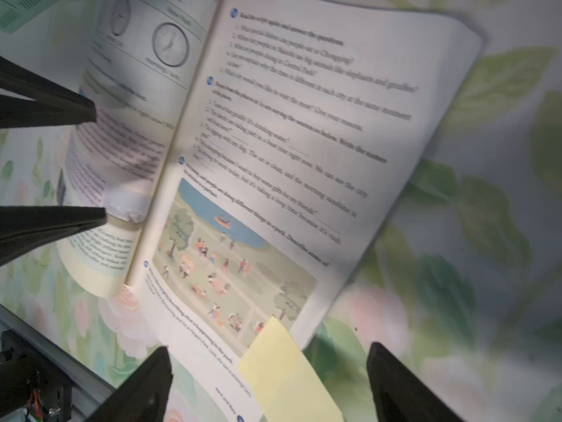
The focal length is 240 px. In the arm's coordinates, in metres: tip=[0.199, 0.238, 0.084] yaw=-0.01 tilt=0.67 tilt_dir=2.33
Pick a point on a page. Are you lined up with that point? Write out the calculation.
Page: pixel (326, 85)
Going straight down, the gripper lands at: (315, 297)
Offset right in the picture ≈ 0.008 m
Offset up in the picture ≈ 0.129 m
Picture right, in the arm's axes = (cos(yaw), sin(yaw)) = (cos(-0.01), sin(-0.01)) = (1.000, -0.010)
Picture up, in the arm's axes = (-sin(yaw), cos(yaw)) = (0.010, 1.000)
Move = offset right × picture right + offset up × picture up = 0.008 × (1.000, -0.010) + 0.129 × (0.010, 1.000) = (0.009, 0.129) m
New position = tip + move = (0.199, 0.238) + (0.009, 0.129) = (0.208, 0.367) m
Length of the move = √(0.009² + 0.129²) = 0.129 m
Lined up (within 0.02 m)? 0.129 ≥ 0.02, so no
